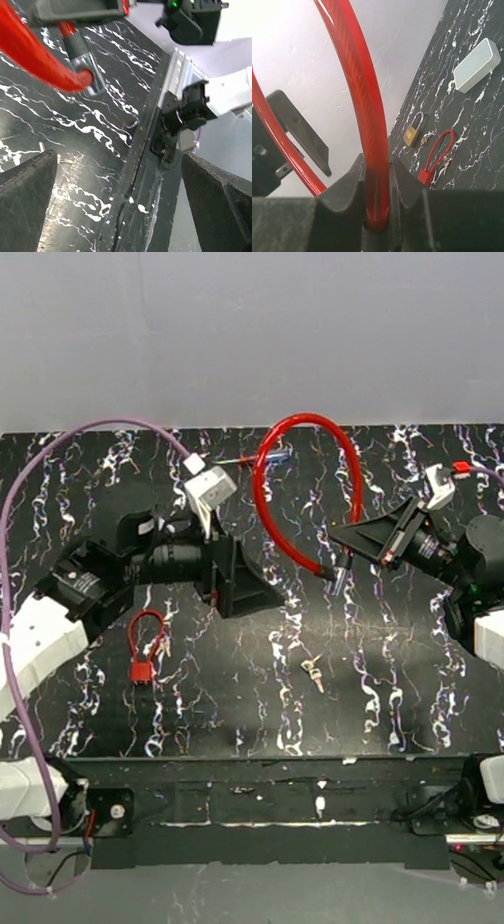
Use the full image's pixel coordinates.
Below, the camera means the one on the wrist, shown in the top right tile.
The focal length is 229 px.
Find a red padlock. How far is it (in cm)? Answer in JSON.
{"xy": [433, 158], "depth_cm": 53.0}
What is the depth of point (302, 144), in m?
0.267
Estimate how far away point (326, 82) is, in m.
0.803
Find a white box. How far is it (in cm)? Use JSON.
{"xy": [475, 66], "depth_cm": 46.3}
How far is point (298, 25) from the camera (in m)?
0.732
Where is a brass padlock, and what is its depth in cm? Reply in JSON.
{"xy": [413, 131], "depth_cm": 64.2}
